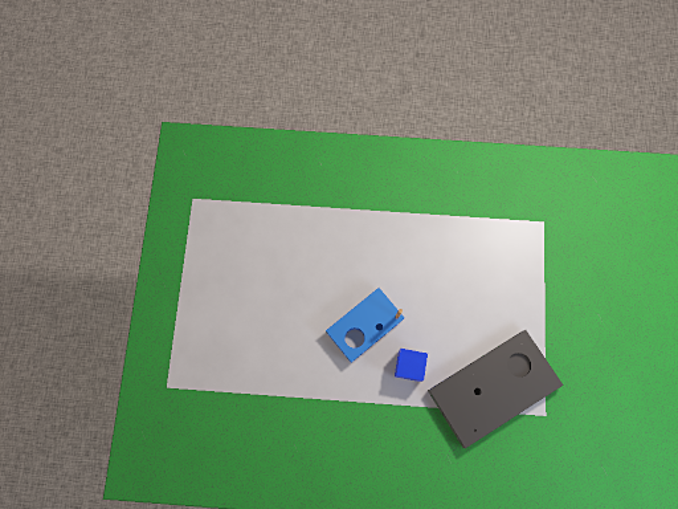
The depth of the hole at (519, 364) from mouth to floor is 0.007 m.
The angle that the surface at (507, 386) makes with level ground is 0 degrees.
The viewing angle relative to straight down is 14 degrees.
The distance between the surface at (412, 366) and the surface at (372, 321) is 0.086 m.
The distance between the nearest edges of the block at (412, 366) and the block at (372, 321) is 0.030 m.
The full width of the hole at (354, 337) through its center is 0.029 m.
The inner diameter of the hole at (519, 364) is 0.034 m.
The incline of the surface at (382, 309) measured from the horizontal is 0 degrees.
